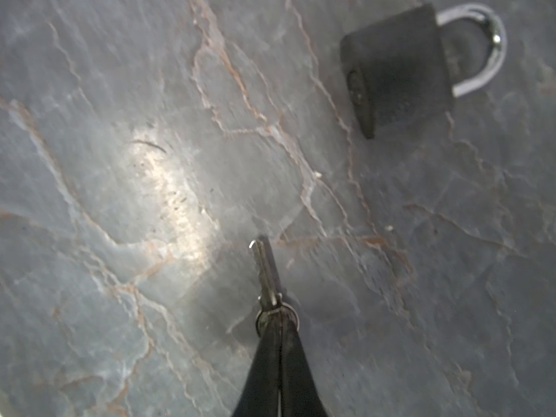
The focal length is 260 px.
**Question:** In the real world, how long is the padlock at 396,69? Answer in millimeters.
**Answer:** 59

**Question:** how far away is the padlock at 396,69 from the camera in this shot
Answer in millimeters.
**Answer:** 80

